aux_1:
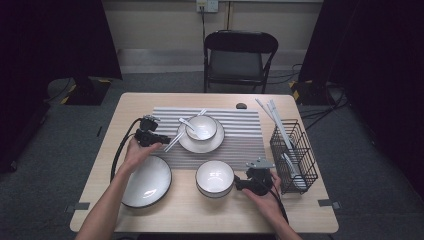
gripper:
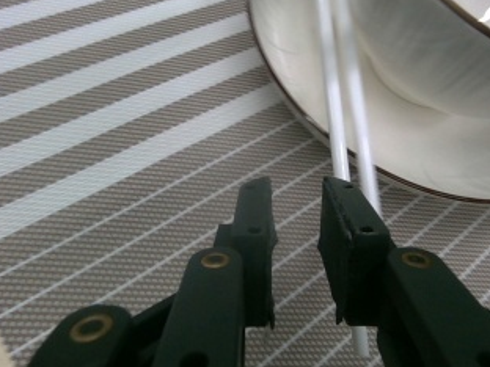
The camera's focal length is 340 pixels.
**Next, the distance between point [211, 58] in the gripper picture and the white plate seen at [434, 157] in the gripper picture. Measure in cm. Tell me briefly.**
Somewhere around 11.9 centimeters.

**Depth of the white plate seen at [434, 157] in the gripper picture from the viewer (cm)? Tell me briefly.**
Somewhere near 15.8 centimeters.

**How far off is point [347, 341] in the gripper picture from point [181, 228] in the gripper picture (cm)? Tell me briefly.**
About 7.8 centimeters apart.

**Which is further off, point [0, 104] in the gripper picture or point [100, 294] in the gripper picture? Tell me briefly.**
It's point [0, 104] in the gripper picture.

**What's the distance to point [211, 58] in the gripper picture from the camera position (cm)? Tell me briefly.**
About 16.9 centimeters from the camera.

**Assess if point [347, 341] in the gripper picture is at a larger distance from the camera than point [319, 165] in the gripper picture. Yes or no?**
No.

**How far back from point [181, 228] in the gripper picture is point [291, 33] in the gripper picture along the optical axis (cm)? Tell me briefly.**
Estimated 3.4 centimeters.

